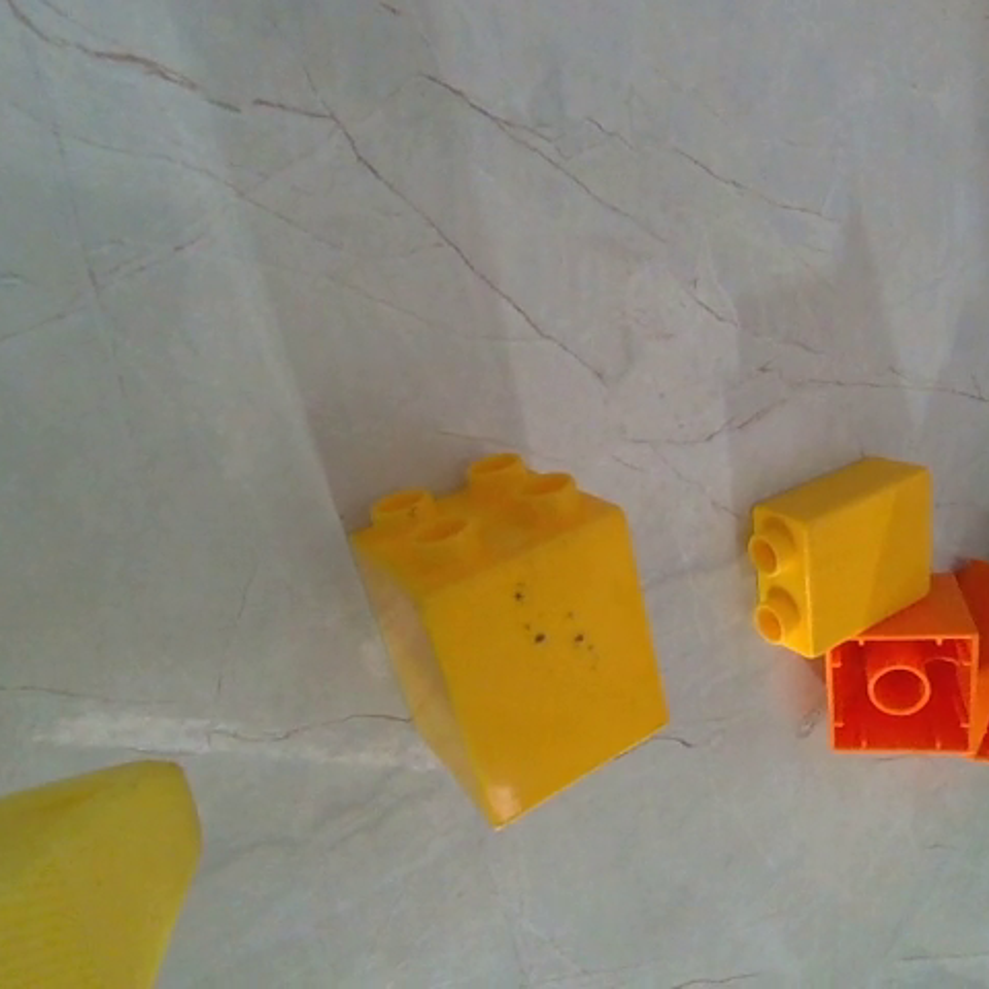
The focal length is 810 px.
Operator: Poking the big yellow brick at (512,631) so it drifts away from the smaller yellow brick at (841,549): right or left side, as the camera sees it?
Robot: Right
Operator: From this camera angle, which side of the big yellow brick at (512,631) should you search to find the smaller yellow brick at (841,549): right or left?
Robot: Right
